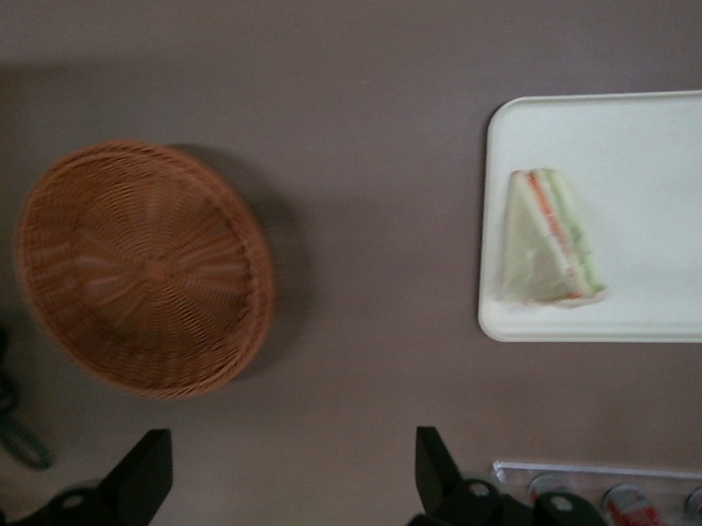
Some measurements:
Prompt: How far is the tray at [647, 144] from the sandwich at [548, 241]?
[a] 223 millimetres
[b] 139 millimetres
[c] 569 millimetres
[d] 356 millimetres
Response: [b] 139 millimetres

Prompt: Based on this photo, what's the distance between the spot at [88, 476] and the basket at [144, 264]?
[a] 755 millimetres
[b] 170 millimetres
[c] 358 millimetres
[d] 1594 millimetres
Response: [c] 358 millimetres

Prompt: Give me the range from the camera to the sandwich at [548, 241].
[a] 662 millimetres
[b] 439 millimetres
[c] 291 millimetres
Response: [b] 439 millimetres

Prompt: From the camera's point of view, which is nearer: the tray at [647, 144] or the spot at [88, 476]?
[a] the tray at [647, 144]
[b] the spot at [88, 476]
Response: [a] the tray at [647, 144]

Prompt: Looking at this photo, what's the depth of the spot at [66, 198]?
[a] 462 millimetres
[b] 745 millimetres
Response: [a] 462 millimetres

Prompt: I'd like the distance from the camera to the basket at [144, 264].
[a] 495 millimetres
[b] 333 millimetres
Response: [a] 495 millimetres

